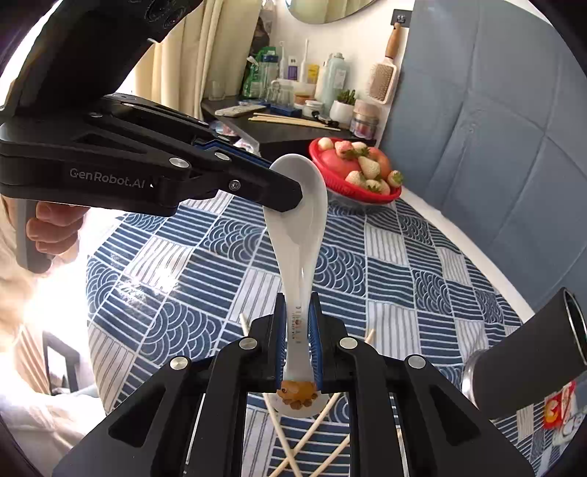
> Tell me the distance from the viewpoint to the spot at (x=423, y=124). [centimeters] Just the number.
40.7
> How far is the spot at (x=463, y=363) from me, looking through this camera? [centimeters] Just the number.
19.6
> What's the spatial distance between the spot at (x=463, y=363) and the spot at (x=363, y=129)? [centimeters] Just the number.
54.6
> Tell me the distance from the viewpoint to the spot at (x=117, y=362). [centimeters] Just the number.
14.7
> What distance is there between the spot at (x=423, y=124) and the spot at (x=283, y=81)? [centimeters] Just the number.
50.3
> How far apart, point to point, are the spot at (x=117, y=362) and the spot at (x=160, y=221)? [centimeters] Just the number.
20.8
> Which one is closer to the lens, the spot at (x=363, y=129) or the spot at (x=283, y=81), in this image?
spot at (x=363, y=129)
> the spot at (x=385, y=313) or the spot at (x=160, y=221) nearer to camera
spot at (x=385, y=313)
